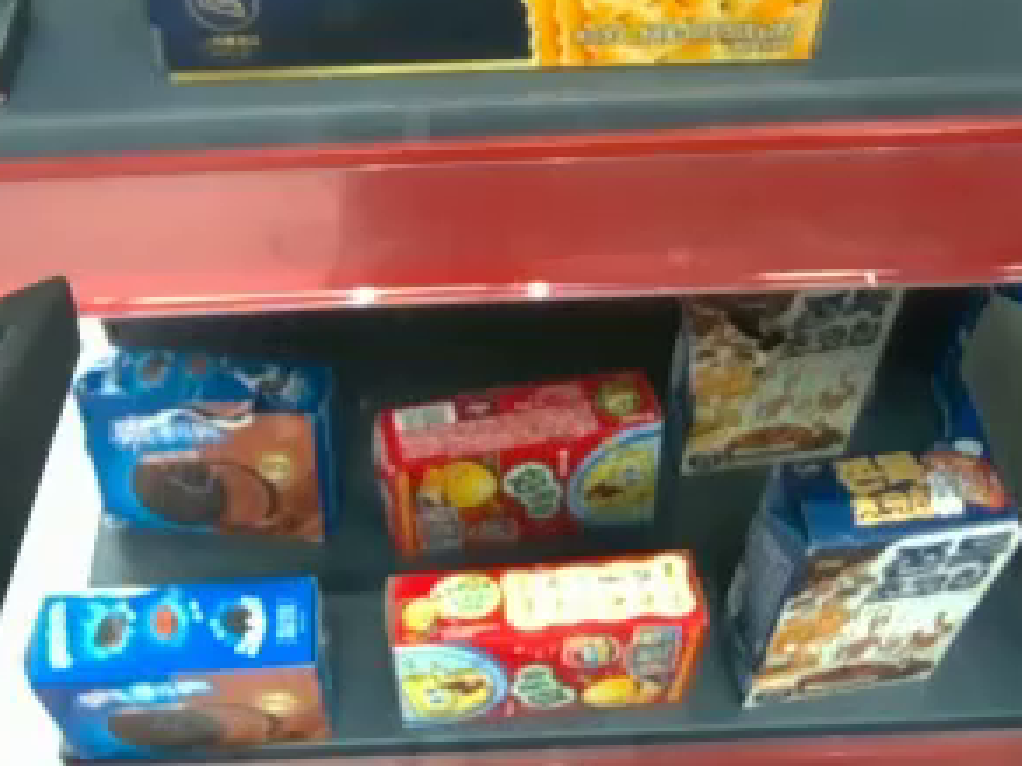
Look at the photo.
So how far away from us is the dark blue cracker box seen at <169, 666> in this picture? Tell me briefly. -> That's 509 mm.
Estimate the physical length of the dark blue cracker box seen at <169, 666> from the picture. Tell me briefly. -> 130 mm or so.
